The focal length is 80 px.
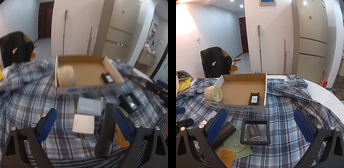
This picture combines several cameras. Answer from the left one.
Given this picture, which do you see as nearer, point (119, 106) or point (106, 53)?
point (119, 106)

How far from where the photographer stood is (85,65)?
37.3 cm

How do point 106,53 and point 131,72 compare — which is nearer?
point 131,72

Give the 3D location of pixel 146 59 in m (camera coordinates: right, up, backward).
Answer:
(1.659, 0.674, -1.544)

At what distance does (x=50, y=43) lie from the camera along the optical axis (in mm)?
2718

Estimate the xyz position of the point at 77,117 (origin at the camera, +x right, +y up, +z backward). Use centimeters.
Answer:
(-1.6, -8.0, -17.9)

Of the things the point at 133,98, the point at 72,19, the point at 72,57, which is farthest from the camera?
the point at 72,19

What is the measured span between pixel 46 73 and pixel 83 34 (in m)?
1.48

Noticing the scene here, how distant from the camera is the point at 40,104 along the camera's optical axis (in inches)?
8.10

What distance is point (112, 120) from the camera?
7.03 inches

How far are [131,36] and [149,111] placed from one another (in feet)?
4.67

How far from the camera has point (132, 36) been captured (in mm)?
1060

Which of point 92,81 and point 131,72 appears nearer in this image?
point 92,81

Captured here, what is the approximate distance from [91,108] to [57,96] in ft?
0.37

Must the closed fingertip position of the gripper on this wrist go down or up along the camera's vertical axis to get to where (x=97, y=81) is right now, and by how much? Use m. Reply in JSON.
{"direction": "up", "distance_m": 0.049}

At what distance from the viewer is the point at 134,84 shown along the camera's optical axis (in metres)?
0.34

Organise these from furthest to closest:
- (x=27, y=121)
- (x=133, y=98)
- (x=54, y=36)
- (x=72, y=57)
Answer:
(x=54, y=36), (x=72, y=57), (x=133, y=98), (x=27, y=121)

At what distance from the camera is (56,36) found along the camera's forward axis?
4.377 ft

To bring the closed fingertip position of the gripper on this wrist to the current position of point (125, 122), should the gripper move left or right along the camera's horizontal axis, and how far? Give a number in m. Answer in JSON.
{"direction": "right", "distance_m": 0.043}

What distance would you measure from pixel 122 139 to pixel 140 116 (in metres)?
0.13

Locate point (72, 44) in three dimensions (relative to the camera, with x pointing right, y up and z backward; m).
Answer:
(-0.249, 0.841, -1.525)

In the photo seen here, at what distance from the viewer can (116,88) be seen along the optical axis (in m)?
0.29

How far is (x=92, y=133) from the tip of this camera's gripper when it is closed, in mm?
79

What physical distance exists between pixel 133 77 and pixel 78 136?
36.3 centimetres

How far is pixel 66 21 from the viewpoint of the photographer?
3.748 ft

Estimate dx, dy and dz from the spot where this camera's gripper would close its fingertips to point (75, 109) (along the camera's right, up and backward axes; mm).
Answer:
(-25, -32, -86)

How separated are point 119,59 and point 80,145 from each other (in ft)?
5.28
